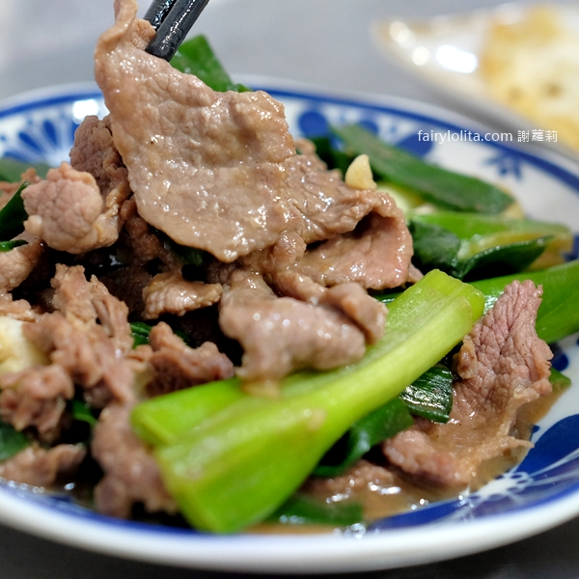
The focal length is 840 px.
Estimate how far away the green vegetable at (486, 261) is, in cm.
22.6
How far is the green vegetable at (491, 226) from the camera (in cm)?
23.9
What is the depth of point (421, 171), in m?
0.267
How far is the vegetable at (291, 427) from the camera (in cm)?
17.1
